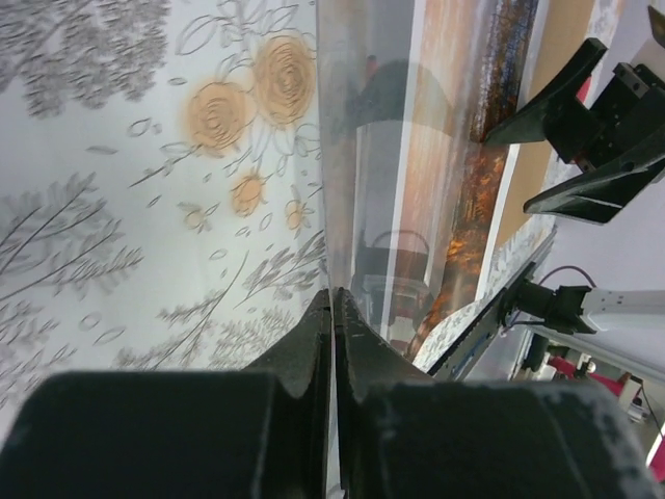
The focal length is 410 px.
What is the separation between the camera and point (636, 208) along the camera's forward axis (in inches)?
35.83

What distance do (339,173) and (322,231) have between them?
36 mm

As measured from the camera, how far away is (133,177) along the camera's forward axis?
14.7 cm

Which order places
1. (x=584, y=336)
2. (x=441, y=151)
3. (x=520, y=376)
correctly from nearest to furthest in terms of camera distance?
(x=441, y=151) < (x=584, y=336) < (x=520, y=376)

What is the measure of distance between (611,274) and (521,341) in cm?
28.9

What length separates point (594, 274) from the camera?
1.02m

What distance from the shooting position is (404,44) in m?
0.25

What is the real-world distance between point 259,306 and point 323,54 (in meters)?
0.14

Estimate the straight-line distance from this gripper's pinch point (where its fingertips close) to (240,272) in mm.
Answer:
75

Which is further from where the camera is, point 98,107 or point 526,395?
point 98,107

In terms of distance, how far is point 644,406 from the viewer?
1111mm

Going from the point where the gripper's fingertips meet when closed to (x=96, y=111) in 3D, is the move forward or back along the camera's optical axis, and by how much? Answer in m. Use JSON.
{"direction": "back", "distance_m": 0.018}

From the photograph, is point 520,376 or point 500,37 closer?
point 500,37

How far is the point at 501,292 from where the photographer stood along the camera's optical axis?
2.415 feet

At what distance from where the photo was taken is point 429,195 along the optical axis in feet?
1.15

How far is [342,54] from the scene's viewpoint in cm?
21.0

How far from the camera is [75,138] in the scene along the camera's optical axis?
0.13m

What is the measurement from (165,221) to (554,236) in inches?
42.16

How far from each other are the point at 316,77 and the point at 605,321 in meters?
0.71

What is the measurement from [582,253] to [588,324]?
370mm

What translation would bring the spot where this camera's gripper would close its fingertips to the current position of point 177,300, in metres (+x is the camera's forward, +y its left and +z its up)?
(0.032, 0.070, -0.003)

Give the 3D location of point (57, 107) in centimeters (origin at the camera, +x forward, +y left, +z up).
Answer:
(12.2, 8.5, 4.3)

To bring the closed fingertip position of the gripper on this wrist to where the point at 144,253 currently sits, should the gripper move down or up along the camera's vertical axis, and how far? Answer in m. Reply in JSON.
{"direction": "up", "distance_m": 0.019}

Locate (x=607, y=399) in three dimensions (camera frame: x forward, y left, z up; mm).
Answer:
(33, -22, -12)

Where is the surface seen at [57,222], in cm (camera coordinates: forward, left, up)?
(13.3, 9.2, 0.9)

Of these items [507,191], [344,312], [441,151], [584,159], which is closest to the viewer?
[344,312]

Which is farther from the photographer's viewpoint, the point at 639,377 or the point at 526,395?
the point at 639,377
